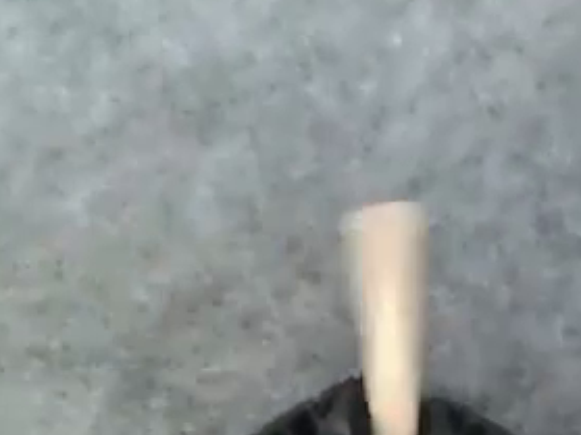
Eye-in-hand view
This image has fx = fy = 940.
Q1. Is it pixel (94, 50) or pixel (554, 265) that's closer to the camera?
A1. pixel (554, 265)

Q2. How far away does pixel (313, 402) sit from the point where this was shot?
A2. 123 mm

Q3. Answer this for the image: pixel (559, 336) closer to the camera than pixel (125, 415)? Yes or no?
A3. yes

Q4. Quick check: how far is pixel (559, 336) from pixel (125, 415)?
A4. 62 mm

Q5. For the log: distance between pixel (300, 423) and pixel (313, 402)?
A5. 4 mm

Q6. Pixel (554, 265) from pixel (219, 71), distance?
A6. 53 mm

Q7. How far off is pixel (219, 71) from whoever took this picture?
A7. 134 mm

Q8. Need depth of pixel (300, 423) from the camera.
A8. 120 mm

